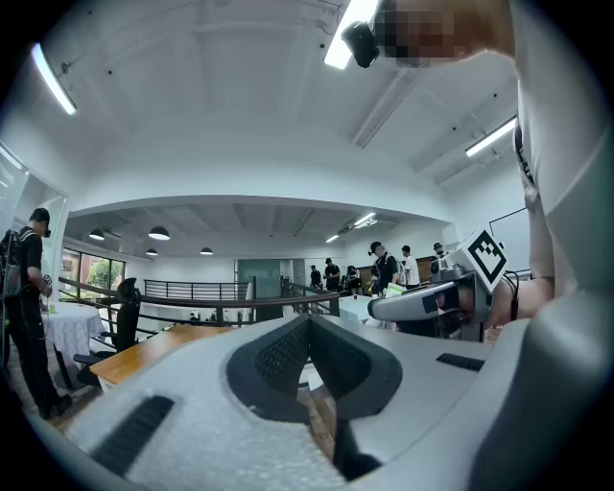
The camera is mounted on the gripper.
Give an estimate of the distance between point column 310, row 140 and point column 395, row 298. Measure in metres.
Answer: Just about 2.613 metres.
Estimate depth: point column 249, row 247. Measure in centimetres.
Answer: 639.6 centimetres, roughly.
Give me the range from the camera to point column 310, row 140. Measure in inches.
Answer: The camera is 81.7 inches from point column 310, row 140.
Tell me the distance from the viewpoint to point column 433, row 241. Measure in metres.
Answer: The camera is 3.543 metres from point column 433, row 241.
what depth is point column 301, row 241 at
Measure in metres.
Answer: It's 6.988 metres away.
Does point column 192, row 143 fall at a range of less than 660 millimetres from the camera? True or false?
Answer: False.
